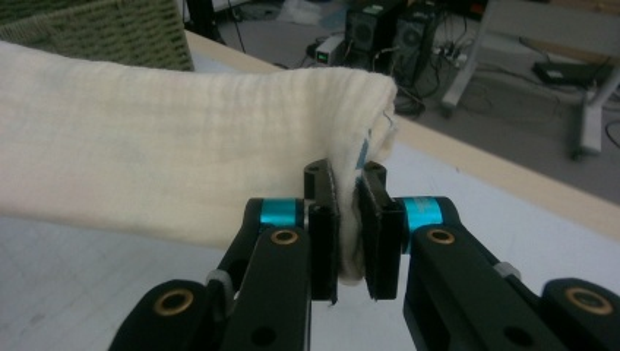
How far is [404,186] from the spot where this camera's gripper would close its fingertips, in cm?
22.8

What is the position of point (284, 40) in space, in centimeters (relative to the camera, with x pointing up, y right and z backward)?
(91.2, -16.2, -211.9)

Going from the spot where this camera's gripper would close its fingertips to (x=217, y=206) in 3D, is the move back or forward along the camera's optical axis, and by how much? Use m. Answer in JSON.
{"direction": "forward", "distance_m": 0.045}

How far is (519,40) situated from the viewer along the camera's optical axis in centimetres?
207.3

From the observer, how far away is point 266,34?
7.139 feet

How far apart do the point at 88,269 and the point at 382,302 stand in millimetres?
236

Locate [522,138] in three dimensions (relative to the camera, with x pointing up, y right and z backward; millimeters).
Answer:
(167, 934, -1374)

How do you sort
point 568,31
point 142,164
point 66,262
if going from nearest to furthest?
point 142,164
point 66,262
point 568,31

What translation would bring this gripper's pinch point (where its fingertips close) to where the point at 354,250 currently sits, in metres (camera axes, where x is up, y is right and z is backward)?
(-0.014, 0.004, 0.019)

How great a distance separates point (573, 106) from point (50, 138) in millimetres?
2021

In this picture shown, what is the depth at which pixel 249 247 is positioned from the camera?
0.245 ft

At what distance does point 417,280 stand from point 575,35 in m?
1.83

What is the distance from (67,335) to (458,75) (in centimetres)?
178.6

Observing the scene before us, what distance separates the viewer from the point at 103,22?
0.35 m

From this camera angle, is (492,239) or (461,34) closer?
(492,239)

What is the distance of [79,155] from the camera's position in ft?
0.52

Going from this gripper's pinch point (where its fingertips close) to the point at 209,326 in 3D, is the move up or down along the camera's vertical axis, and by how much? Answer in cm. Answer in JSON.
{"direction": "down", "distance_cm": 1.7}

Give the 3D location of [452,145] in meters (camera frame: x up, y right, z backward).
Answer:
(0.037, 0.173, -0.381)

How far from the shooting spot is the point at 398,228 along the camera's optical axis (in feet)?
0.25

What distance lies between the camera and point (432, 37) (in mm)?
1644

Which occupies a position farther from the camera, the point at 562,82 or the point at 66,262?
the point at 562,82

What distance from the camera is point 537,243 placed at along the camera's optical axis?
0.913 feet

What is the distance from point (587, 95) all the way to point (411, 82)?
31.62 inches

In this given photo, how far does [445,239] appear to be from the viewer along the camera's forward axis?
0.07 meters

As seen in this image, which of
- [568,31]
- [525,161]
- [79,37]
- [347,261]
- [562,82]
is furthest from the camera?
[562,82]

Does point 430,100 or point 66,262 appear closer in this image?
point 66,262

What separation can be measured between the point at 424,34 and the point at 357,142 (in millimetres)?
1606
